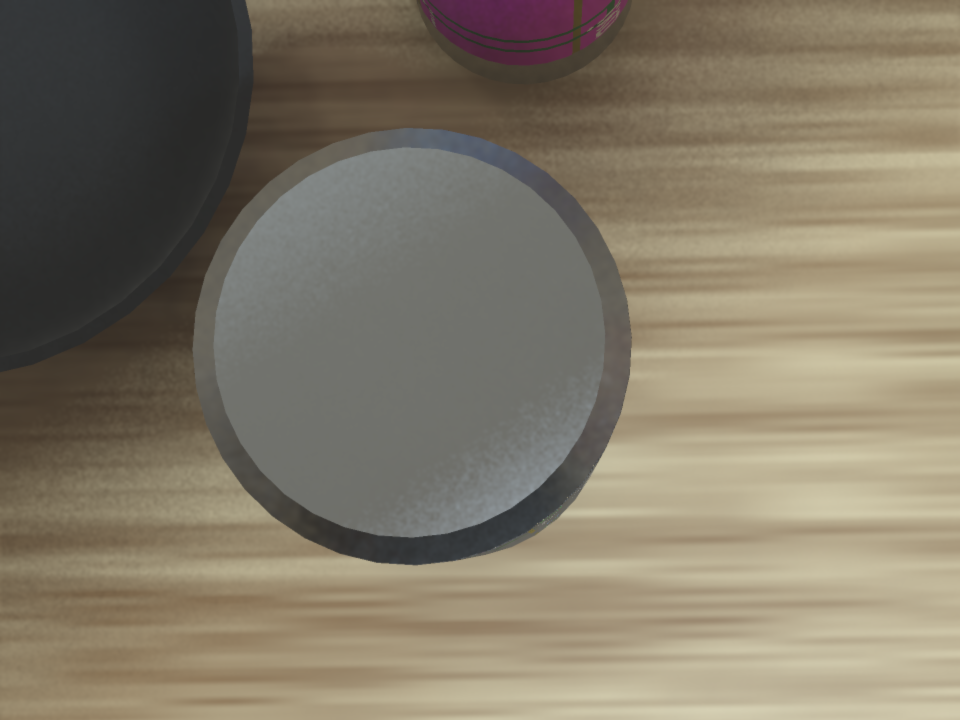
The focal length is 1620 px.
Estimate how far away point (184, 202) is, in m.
0.349
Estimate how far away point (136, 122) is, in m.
0.367
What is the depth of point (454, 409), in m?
0.238
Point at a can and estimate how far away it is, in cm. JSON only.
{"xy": [412, 347], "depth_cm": 23.9}
